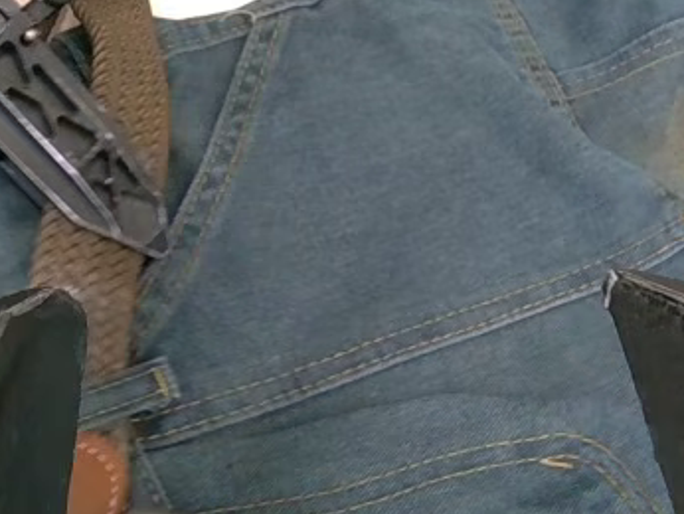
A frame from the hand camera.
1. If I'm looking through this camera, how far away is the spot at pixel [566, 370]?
0.255 m
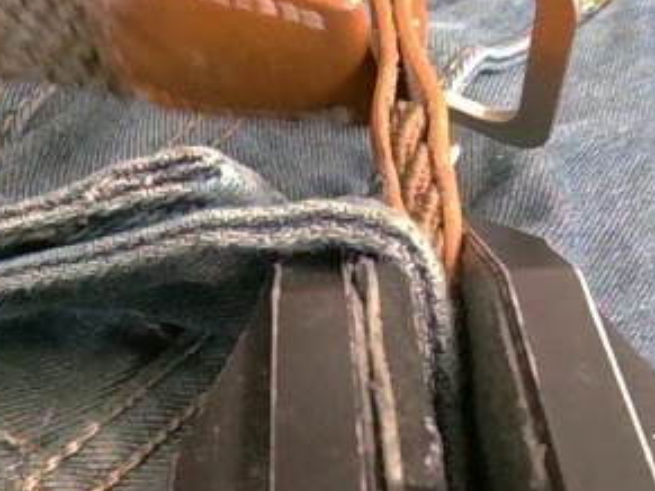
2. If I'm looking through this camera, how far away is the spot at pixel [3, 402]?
0.112 m
